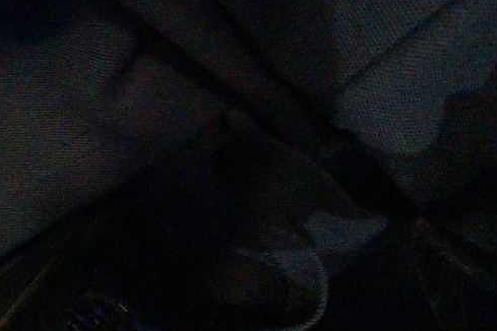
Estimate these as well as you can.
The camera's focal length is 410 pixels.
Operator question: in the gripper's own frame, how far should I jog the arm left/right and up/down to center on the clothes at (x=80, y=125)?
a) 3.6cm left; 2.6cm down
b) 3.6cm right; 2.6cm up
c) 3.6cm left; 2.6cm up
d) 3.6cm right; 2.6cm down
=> c) 3.6cm left; 2.6cm up
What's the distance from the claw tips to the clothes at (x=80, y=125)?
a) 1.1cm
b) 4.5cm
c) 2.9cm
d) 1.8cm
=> b) 4.5cm
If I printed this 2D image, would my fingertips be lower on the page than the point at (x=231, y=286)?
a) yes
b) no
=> b) no
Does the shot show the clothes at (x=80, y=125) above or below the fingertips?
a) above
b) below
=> a) above
